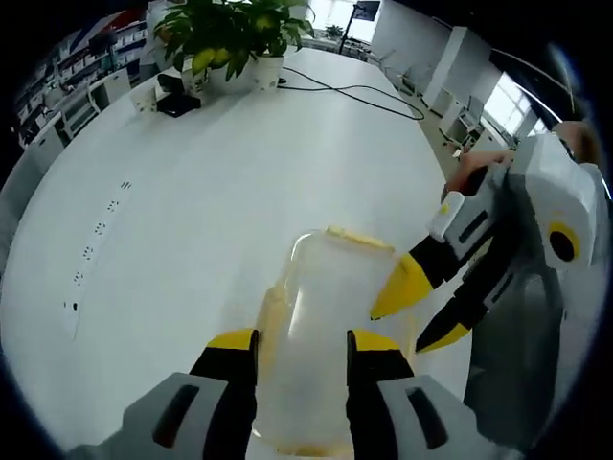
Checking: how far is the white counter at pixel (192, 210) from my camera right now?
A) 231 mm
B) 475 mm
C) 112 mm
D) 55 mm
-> A
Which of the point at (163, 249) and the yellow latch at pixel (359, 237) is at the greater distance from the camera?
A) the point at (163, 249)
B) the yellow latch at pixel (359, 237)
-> B
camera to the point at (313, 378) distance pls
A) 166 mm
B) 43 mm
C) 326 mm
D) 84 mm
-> A
